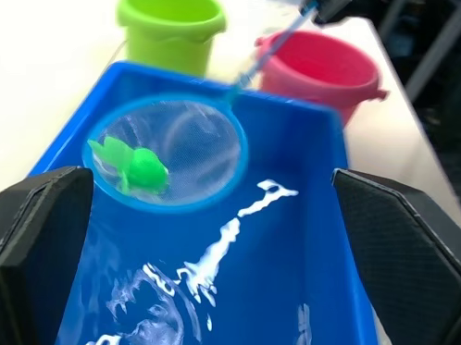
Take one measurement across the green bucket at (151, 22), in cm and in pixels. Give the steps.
Real size ≈ 9.5 cm
Endpoints: (116, 14), (214, 37)
Size in pixels = √((214 - 116)² + (37 - 14)²) = 101 px
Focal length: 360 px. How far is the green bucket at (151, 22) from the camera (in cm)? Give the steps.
Depth = focal length × real size / size in pixels = 360 × 9.5 / 101 = 33.9 cm
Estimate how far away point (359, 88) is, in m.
0.26
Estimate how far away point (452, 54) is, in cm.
115.9
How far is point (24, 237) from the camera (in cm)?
6.1
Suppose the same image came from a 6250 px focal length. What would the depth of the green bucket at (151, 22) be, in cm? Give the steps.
Depth = focal length × real size / size in pixels = 6250 × 9.5 / 101 = 587.9 cm
